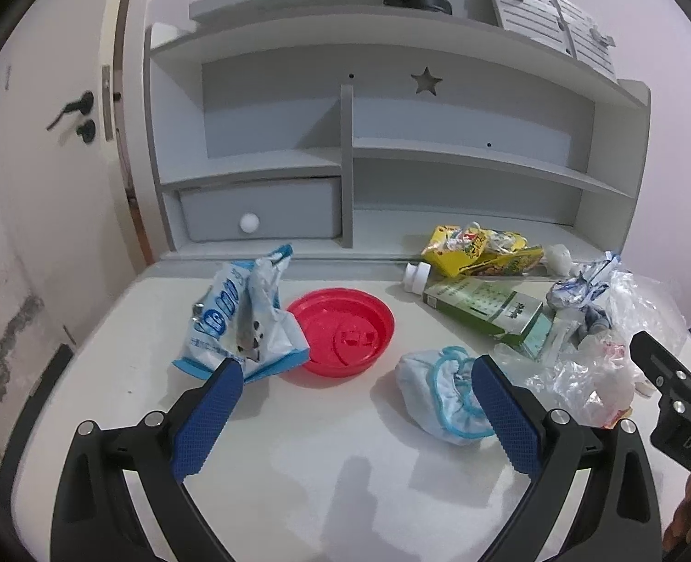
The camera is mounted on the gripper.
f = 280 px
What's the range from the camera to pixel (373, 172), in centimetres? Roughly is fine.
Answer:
44
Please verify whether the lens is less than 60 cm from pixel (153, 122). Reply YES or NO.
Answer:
YES
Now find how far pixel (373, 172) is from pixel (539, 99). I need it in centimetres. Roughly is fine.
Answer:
34
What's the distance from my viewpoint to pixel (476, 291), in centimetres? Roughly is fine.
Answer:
24
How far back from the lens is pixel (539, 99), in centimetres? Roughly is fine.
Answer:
33
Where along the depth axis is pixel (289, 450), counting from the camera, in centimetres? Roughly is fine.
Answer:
15
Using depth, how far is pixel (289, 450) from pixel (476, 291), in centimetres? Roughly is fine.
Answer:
21
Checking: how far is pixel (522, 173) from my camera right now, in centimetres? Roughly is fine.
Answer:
28
